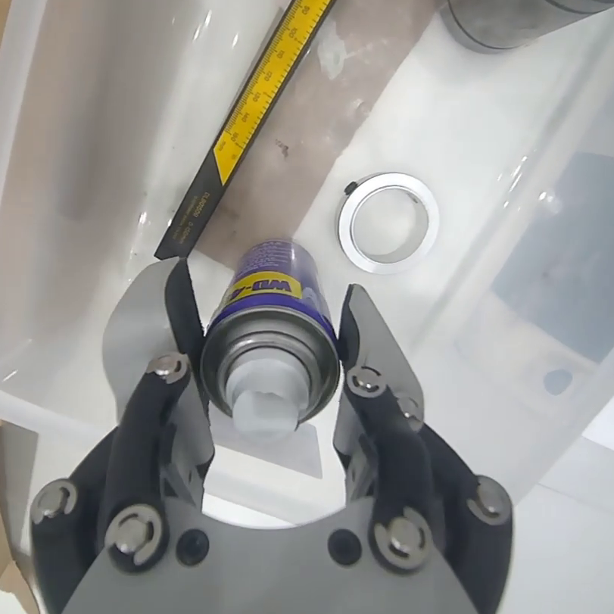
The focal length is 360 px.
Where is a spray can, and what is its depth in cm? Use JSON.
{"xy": [270, 362], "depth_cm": 10.2}
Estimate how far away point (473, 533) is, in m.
0.07
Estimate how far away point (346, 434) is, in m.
0.09
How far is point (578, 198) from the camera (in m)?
0.18
